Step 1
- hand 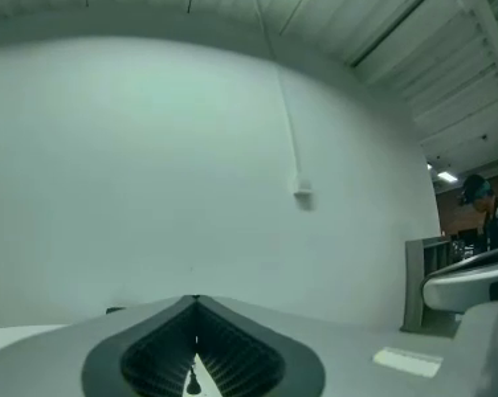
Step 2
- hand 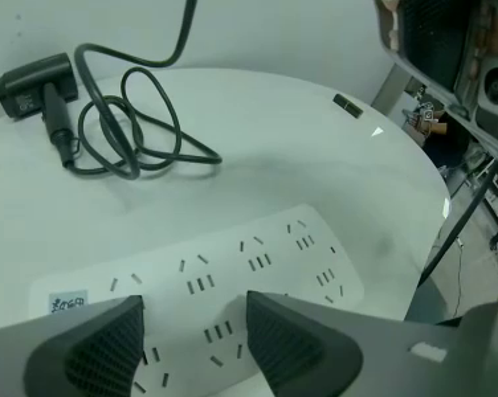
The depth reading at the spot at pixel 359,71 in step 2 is 33in.
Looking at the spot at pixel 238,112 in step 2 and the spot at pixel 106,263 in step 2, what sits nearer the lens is the spot at pixel 106,263 in step 2.
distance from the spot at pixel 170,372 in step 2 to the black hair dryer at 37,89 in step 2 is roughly 14in
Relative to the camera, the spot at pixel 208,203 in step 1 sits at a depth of 30in.
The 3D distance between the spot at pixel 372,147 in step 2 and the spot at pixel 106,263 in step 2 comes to 17in.
